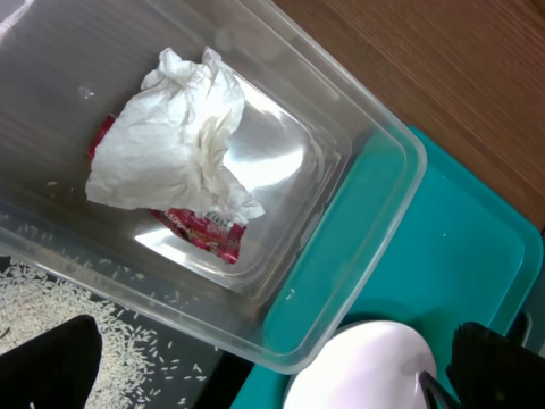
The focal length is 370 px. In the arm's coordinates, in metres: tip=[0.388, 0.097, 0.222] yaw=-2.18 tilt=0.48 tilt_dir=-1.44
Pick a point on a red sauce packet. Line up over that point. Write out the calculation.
Red sauce packet: pixel (215, 234)
Where the gripper would land: (187, 218)
Error right in the image ≈ 0.021 m
Error up in the image ≈ -0.014 m
Image right, in the arm's axes = (cos(yaw), sin(yaw)) = (cos(-2.18), sin(-2.18)) = (-0.572, -0.820)
Image up, in the arm's axes = (-sin(yaw), cos(yaw)) = (0.820, -0.572)
Move = error right * image right + error up * image up = 0.021 * (-0.572, -0.820) + (-0.014) * (0.820, -0.572) = (-0.023, -0.009) m
Target = tip + move = (0.388, 0.097) + (-0.023, -0.009) = (0.365, 0.088) m
Length of the move = sqrt((-0.023)^2 + (-0.009)^2) = 0.025 m
Lined up to begin with (within 0.02 m)? 0.025 >= 0.02, so no
